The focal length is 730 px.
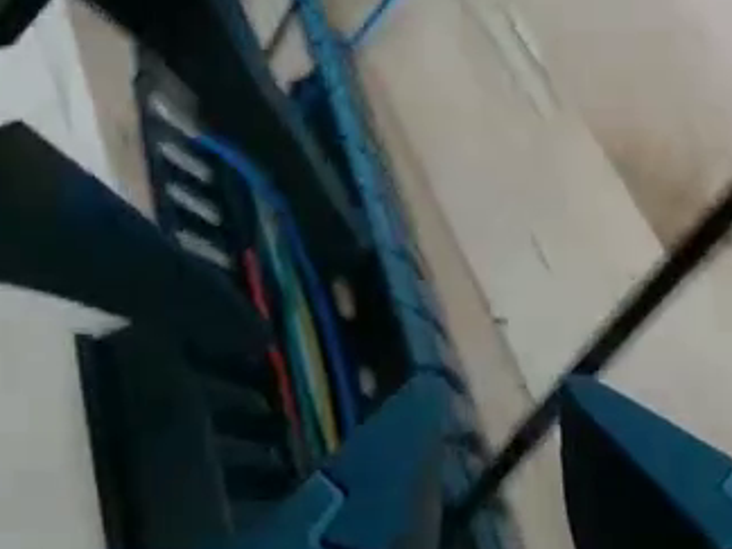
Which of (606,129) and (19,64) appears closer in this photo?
(606,129)

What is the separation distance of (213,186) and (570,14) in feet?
0.370

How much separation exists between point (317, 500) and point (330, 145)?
149mm

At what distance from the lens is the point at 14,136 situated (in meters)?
0.139

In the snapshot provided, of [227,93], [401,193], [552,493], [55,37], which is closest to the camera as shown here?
[227,93]

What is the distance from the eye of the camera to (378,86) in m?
0.219

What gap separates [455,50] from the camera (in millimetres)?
213

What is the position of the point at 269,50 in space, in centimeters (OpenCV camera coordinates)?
(-3.0, -7.1, 23.8)

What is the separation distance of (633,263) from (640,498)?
11.5 centimetres

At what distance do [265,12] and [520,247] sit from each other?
0.395 ft

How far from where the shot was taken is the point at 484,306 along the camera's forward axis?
7.34 inches

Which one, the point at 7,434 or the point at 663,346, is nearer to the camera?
the point at 663,346

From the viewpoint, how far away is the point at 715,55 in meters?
0.184

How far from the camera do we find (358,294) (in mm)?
192

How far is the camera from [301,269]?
7.93 inches

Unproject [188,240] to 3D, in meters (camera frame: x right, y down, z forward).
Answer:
(-0.048, -0.009, 0.209)

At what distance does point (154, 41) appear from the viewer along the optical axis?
12.7 centimetres

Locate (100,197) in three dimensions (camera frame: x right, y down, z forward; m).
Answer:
(-0.049, -0.014, 0.144)

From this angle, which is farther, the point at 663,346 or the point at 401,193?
the point at 401,193

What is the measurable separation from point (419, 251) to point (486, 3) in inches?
3.10

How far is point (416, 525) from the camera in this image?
6.9cm

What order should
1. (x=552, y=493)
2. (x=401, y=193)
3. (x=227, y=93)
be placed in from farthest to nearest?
(x=401, y=193) > (x=552, y=493) > (x=227, y=93)

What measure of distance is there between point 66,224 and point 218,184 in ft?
0.276
